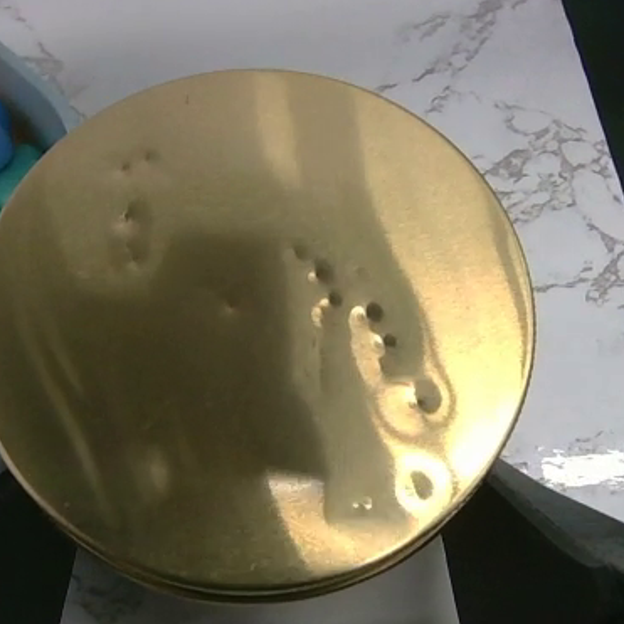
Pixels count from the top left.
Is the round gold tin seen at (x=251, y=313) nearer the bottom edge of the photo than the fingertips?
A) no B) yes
A

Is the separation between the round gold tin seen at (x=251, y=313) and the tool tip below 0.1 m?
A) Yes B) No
A

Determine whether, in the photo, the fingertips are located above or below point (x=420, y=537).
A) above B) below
A

